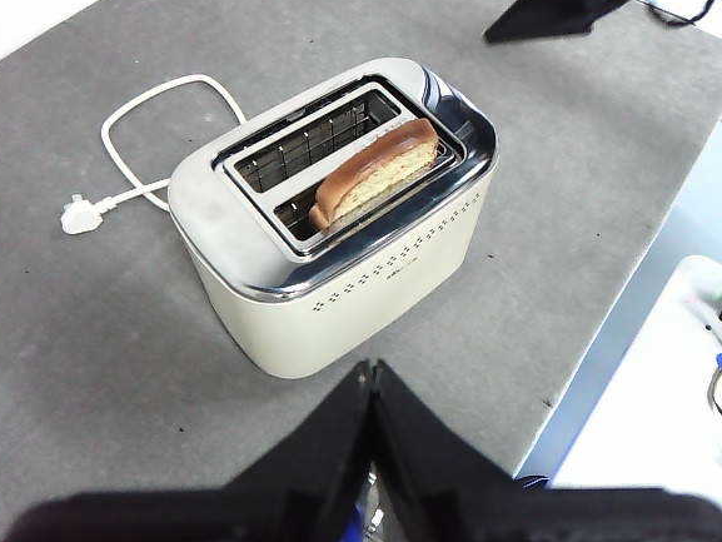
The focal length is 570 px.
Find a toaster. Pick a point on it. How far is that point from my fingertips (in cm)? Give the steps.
Where the fingertips would meet: at (370, 378), depth ≈ 13.3 cm
Toaster: at (337, 303), depth ≈ 41.7 cm
Ahead = object depth - fingertip depth = 41.7 - 13.3 = 28.4 cm
Right of the fingertips ≈ -2.5 cm
Down from the fingertips ≈ 0.3 cm
Straight-line distance = sqrt(ahead^2 + right^2 + down^2) = sqrt(28.4^2 + (-2.5)^2 + 0.3^2) = 28.5 cm
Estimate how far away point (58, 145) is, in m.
0.65
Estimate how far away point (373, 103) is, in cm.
48.1
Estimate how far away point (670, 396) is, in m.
0.54
